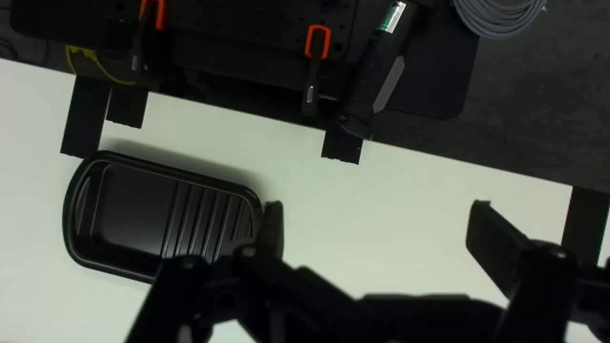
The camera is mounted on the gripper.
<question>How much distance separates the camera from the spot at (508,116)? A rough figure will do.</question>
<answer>Roughly 49 in from the viewpoint.</answer>
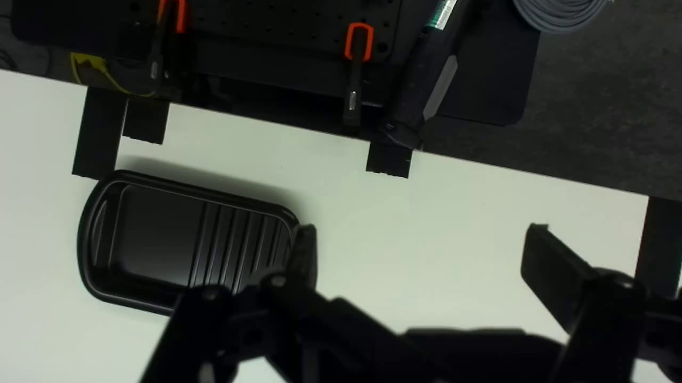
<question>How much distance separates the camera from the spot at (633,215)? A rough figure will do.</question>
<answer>Roughly 18 in from the viewpoint.</answer>
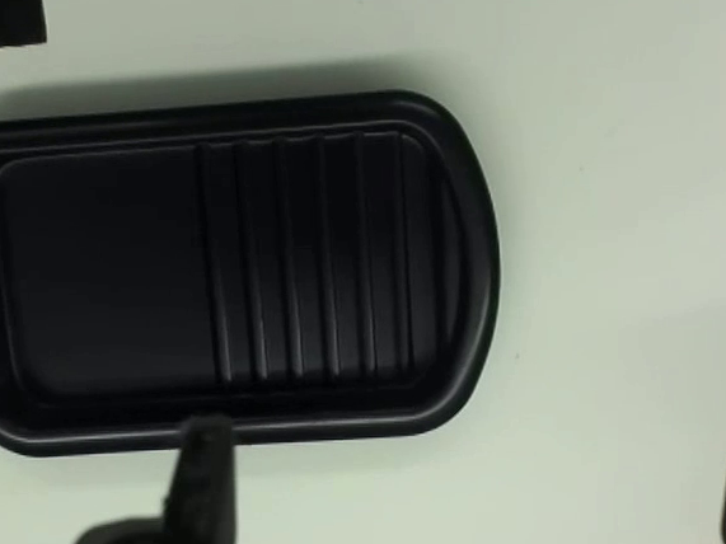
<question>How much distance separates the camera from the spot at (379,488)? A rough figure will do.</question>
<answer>Roughly 18 in from the viewpoint.</answer>
